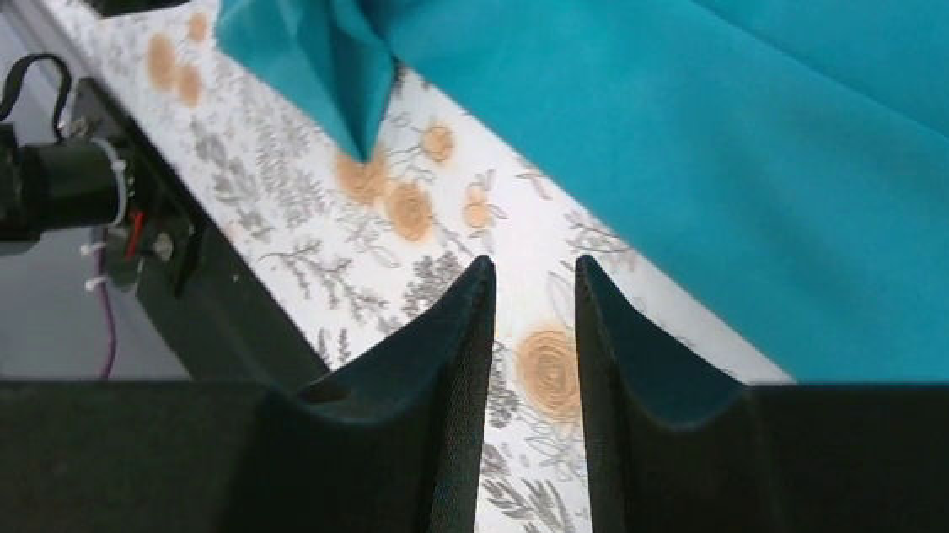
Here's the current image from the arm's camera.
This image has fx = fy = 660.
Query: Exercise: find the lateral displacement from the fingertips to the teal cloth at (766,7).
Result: The arm's lateral step to align the jaws with the teal cloth at (766,7) is 2.9 inches to the right.
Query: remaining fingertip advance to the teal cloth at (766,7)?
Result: Along the gripper's pointing direction, the teal cloth at (766,7) lies ahead of the fingertips by 3.9 inches.
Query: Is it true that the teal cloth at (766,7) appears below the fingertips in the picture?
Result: No.
